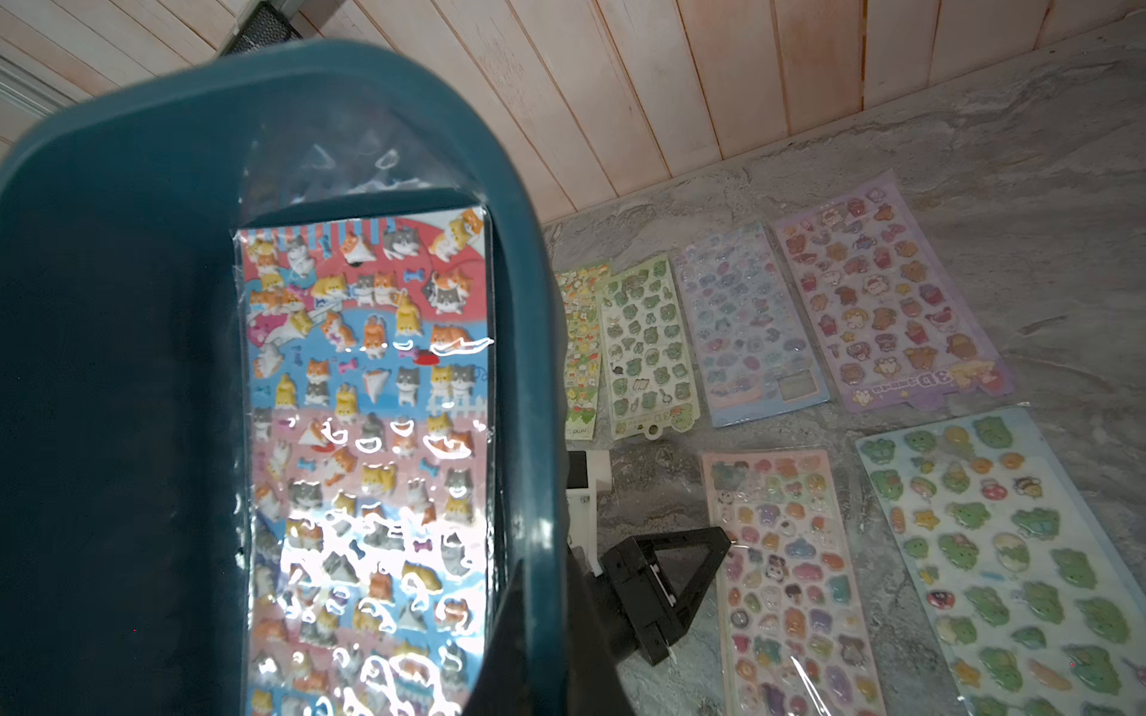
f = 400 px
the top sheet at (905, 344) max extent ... 8 in
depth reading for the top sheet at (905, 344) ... 12 in
